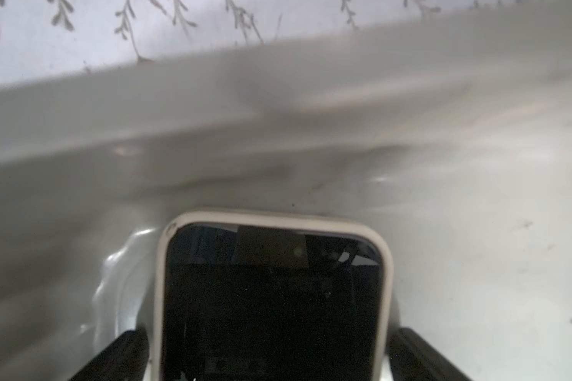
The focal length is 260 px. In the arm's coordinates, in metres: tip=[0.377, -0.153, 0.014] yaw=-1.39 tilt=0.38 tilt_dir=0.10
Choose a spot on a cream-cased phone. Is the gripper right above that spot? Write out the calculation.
Cream-cased phone: at (271, 325)
Where the gripper would land: (263, 342)
Gap right in the image ≈ 0.002 m
Gap up in the image ≈ 0.009 m
Image right, in the arm's axes = (cos(yaw), sin(yaw)) = (cos(-1.39), sin(-1.39)) = (0.180, -0.984)
Image up, in the arm's axes = (-sin(yaw), cos(yaw)) = (0.984, 0.180)
Move = gap right × image right + gap up × image up = 0.002 × (0.180, -0.984) + 0.009 × (0.984, 0.180) = (0.009, 0.000) m
Target = tip + move = (0.377, -0.153) + (0.009, 0.000) = (0.386, -0.153) m
Distance to move = √(0.009² + 0.000²) = 0.009 m
Lined up (within 0.02 m)? 0.009 < 0.02, so yes
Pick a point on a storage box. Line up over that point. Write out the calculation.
Storage box: at (174, 125)
Where the gripper would land: (263, 342)
Gap right in the image ≈ -0.031 m
Gap up in the image ≈ 0.074 m
Image right, in the arm's axes = (cos(yaw), sin(yaw)) = (cos(-1.39), sin(-1.39)) = (0.180, -0.984)
Image up, in the arm's axes = (-sin(yaw), cos(yaw)) = (0.984, 0.180)
Move = gap right × image right + gap up × image up = -0.031 × (0.180, -0.984) + 0.074 × (0.984, 0.180) = (0.067, 0.044) m
Target = tip + move = (0.377, -0.153) + (0.067, 0.044) = (0.444, -0.109) m
Distance to move = √(0.067² + 0.044²) = 0.080 m
Already lined up (within 0.02 m)? 0.080 ≥ 0.02, so no
